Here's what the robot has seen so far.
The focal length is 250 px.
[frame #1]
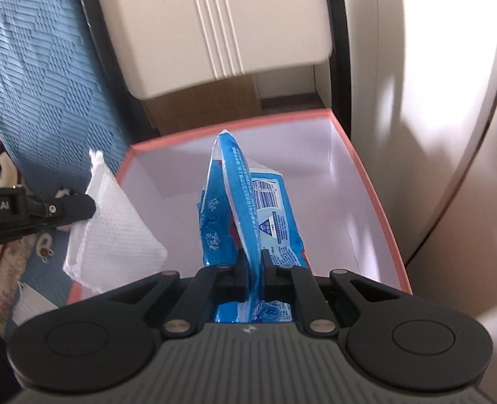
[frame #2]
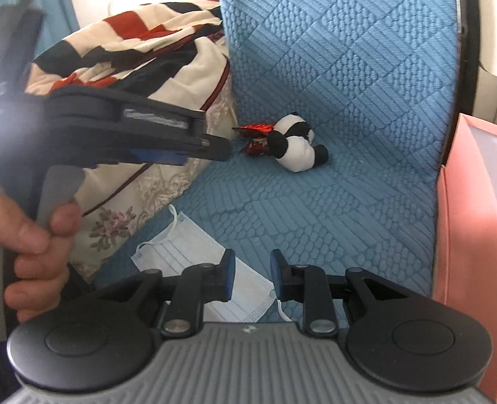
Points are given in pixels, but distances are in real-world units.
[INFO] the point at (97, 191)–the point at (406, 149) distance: 42.0 centimetres
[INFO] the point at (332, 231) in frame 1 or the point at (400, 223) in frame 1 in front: the point at (332, 231) in frame 1
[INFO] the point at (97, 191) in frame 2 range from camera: 25.7 centimetres
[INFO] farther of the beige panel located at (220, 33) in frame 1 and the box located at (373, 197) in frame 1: the beige panel
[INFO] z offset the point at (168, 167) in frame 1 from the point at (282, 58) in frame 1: 8.7 centimetres
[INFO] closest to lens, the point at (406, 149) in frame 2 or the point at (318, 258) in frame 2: the point at (318, 258) in frame 2
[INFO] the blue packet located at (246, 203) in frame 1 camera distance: 11.8 centimetres
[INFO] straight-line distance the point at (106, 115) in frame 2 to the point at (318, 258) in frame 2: 23.8 centimetres
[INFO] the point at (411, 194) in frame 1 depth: 36.5 centimetres
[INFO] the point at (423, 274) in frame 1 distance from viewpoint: 33.9 centimetres
